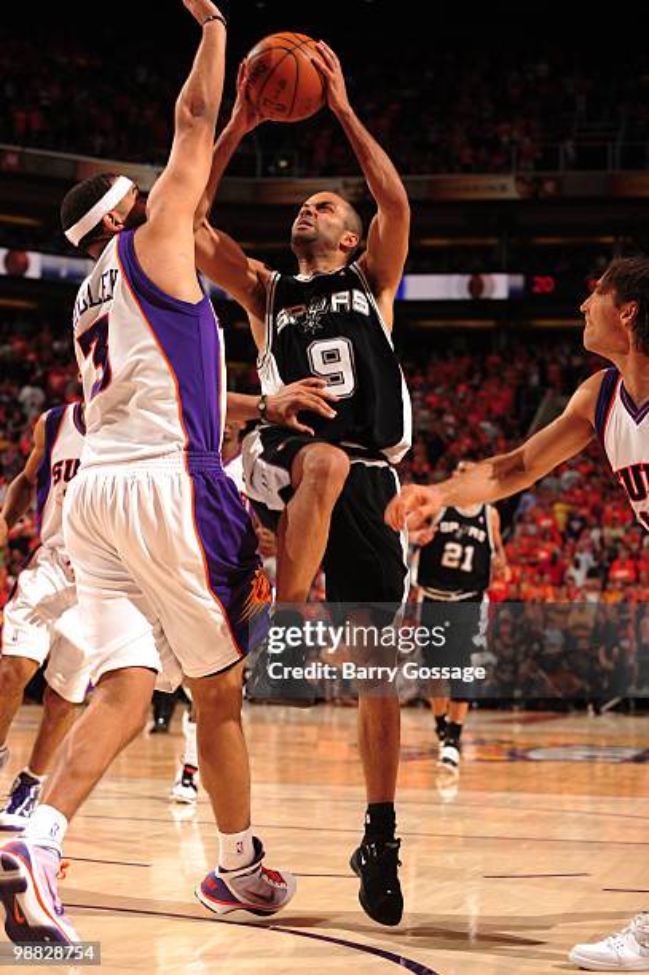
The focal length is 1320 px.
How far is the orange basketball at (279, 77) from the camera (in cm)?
489.8
